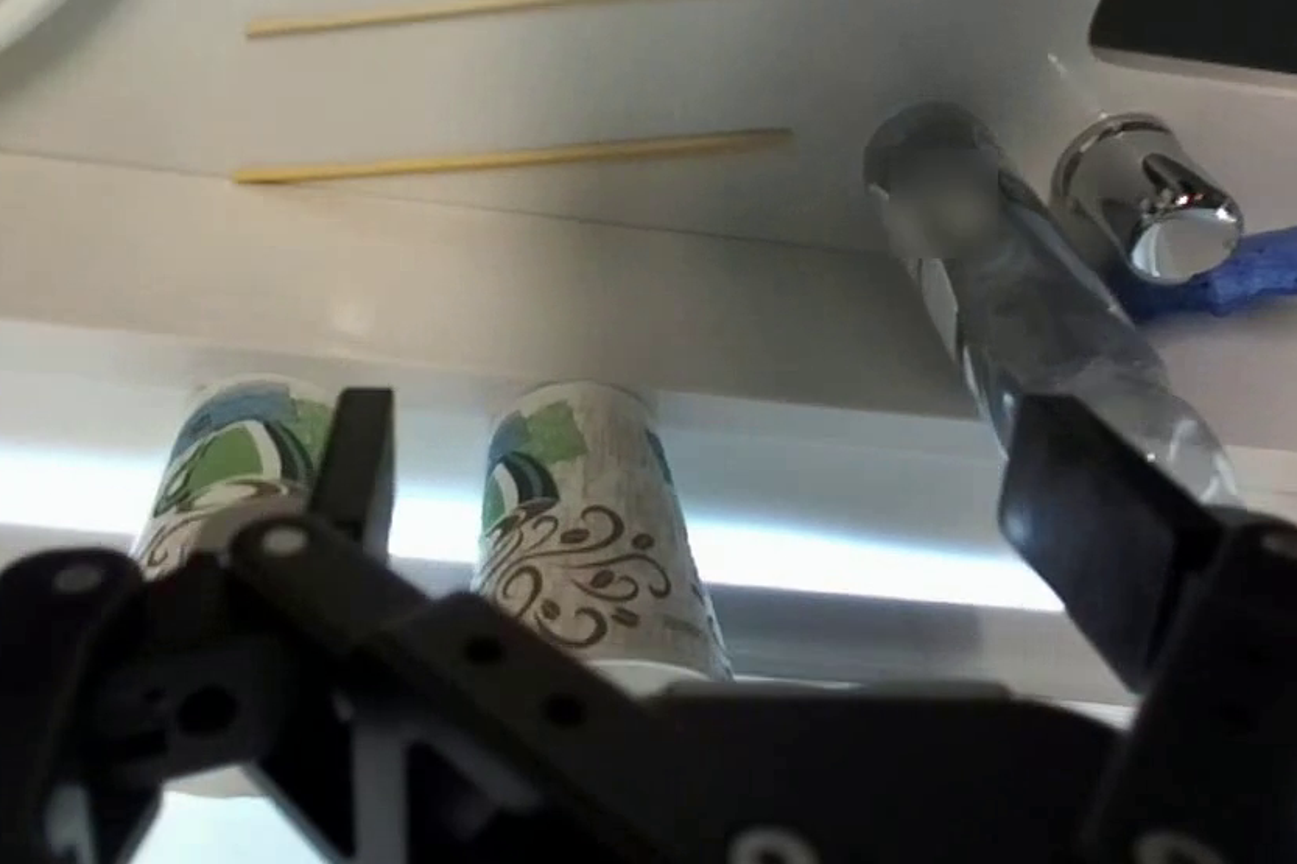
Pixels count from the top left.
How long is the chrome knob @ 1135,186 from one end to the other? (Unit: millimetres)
70
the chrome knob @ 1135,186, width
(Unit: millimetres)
43
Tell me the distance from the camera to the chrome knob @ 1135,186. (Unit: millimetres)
430
